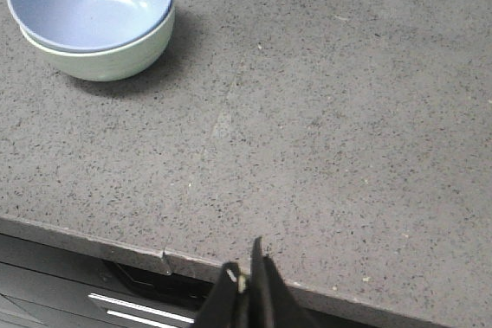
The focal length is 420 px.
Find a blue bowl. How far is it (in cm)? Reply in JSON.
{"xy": [73, 16], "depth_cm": 40.8}
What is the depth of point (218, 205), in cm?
32.0
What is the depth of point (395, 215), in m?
0.31
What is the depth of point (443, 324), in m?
0.27
